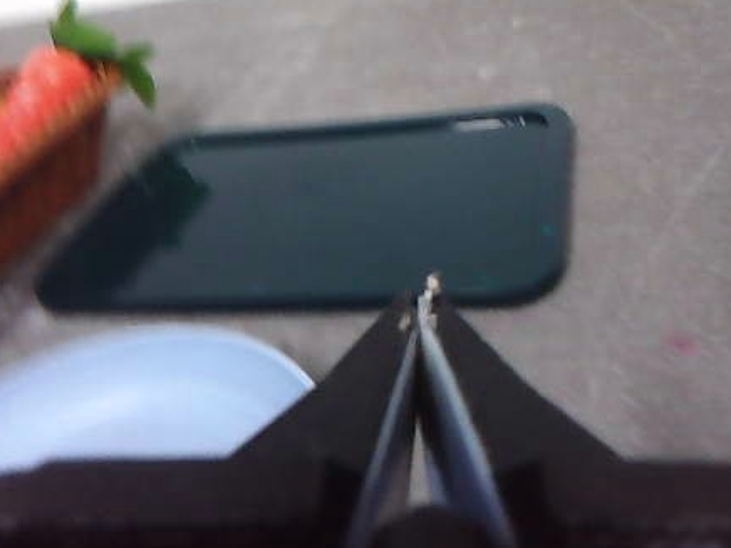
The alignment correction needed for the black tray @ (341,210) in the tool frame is 41 mm left and 92 mm down.
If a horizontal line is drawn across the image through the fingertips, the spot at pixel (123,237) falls above it.
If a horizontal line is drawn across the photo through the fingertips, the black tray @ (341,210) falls above it.
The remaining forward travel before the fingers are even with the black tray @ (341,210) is 256 mm.
